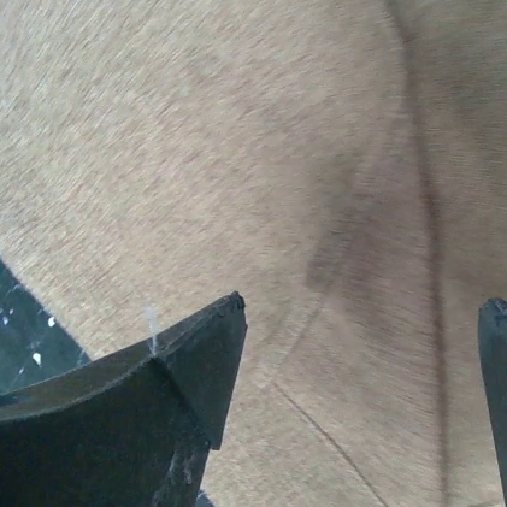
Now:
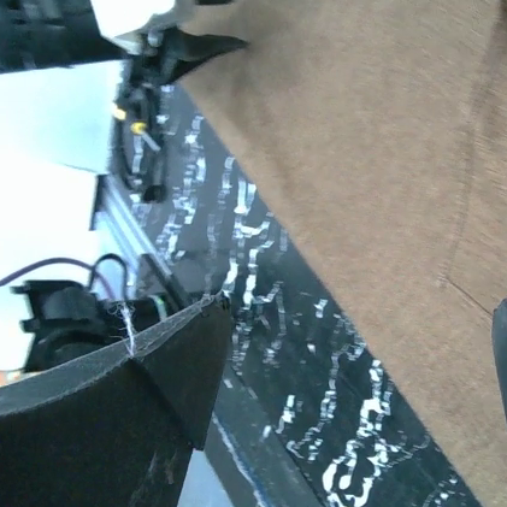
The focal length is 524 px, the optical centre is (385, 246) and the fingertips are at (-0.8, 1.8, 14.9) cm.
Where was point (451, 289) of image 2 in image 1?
[277, 395]
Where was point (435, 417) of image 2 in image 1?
out of view
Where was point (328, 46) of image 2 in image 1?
out of view
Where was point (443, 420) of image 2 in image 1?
out of view
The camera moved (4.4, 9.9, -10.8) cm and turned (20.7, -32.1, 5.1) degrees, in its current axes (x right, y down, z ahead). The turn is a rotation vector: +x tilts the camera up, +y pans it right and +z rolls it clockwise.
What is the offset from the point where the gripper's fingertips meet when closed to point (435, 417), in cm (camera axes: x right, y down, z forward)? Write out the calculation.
Same point in image 1: out of view, so can't triangulate
Depth ≈ 29.8 cm
Right of the camera = (x - centre x) * depth / focal length = (435 - 385) * 29.8 / 524 = 2.8 cm
Down from the camera = (y - centre y) * depth / focal length = (417 - 246) * 29.8 / 524 = 9.7 cm
From the fingertips = (right, down, depth) - fingertips = (2.8, 9.7, 29.8) - (-0.8, 1.8, 14.9) = (3.6, 7.9, 14.9) cm
If I closed now, would that point be between the fingertips? no
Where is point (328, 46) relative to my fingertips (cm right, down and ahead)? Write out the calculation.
Same point in image 1: out of view, so can't triangulate
Depth ≈ 36.3 cm
Right of the camera = (x - centre x) * depth / focal length = (328 - 385) * 36.3 / 524 = -3.9 cm
Down from the camera = (y - centre y) * depth / focal length = (46 - 246) * 36.3 / 524 = -13.9 cm
From the fingertips = (right, down, depth) - fingertips = (-3.9, -13.9, 36.3) - (-0.8, 1.8, 14.9) = (-3.1, -15.7, 21.4) cm
If I closed now, would that point be between the fingertips? no
